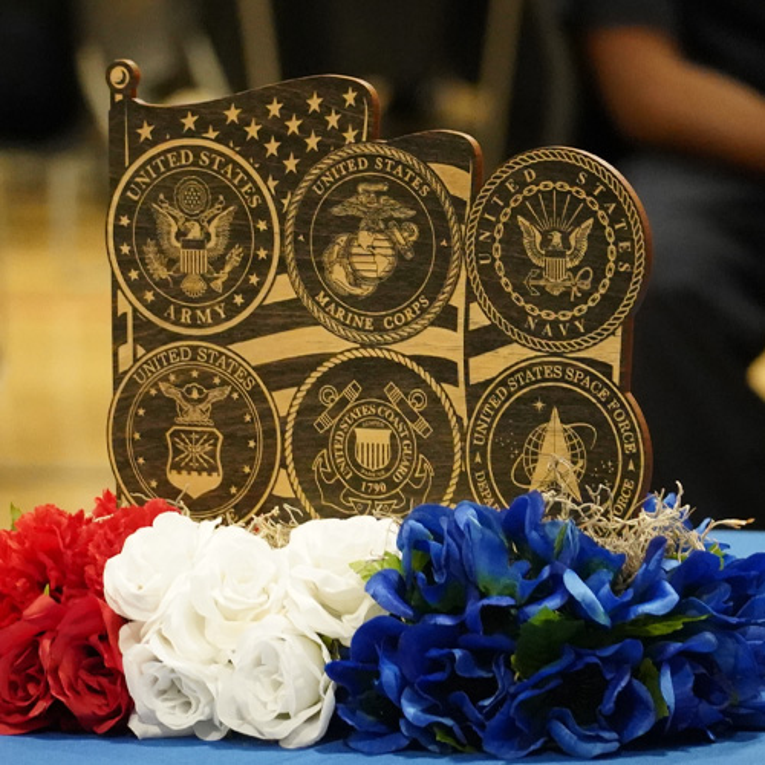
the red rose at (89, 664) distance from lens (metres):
1.072
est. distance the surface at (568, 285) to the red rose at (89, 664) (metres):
0.335
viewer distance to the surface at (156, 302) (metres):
1.226
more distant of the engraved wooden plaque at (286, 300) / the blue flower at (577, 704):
engraved wooden plaque
